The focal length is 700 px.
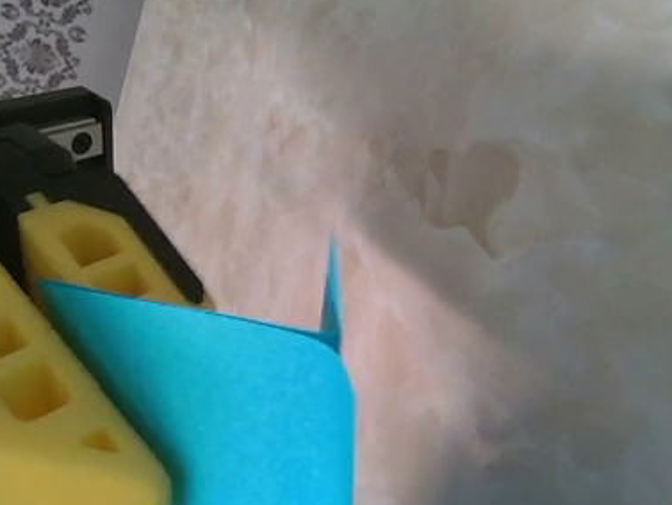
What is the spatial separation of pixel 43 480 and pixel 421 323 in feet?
0.372

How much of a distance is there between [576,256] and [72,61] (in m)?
0.581

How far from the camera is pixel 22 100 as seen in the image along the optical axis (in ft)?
0.535

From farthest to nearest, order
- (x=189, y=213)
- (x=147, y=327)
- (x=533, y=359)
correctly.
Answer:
(x=189, y=213) → (x=533, y=359) → (x=147, y=327)

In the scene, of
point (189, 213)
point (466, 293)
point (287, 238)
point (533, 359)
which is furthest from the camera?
point (189, 213)

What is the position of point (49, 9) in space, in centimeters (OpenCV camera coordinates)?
(-24.6, -20.6, 62.5)

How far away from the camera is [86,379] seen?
116 mm

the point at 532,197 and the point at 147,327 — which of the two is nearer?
the point at 147,327

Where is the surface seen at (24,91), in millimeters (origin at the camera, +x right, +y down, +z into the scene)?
(-273, -139, 633)

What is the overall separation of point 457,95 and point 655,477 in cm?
11.7

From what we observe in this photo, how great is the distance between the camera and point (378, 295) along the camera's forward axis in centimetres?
21.4

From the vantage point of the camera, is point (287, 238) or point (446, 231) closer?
point (446, 231)

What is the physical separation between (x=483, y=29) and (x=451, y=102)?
2.1 centimetres

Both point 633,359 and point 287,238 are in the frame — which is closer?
point 633,359

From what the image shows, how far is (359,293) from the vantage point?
0.733 feet

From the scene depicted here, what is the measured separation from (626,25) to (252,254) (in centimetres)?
18.6

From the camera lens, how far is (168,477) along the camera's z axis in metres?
0.112

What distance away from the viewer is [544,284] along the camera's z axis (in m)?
0.157

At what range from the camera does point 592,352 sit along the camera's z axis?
14.2cm

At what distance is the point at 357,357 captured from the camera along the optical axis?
217 mm

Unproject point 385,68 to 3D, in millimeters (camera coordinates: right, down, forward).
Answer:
(17, -60, 238)

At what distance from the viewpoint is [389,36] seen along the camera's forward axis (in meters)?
0.240
